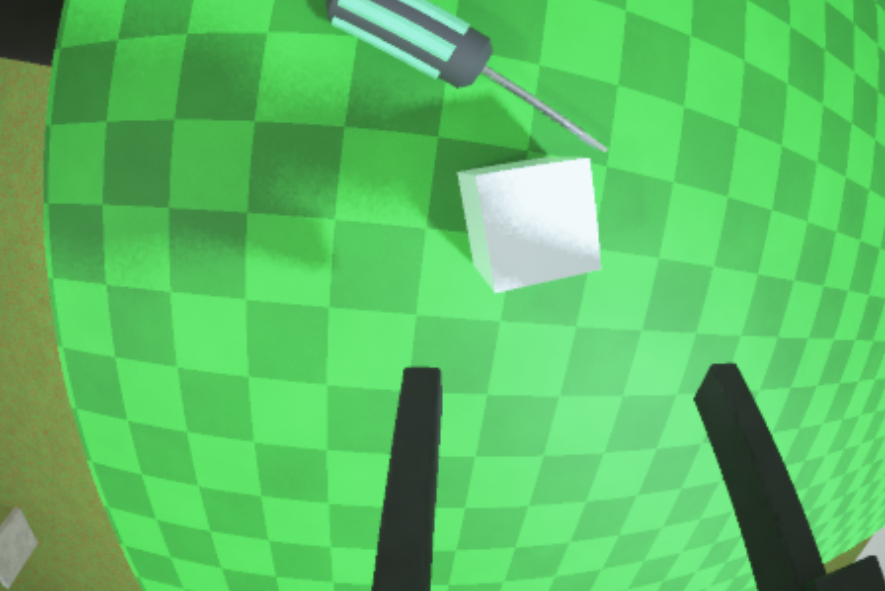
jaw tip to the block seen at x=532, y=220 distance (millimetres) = 45
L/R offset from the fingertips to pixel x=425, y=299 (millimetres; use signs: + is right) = -43
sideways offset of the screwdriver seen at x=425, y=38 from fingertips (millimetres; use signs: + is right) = -41
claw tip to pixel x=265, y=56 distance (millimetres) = 135
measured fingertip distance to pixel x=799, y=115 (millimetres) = 169
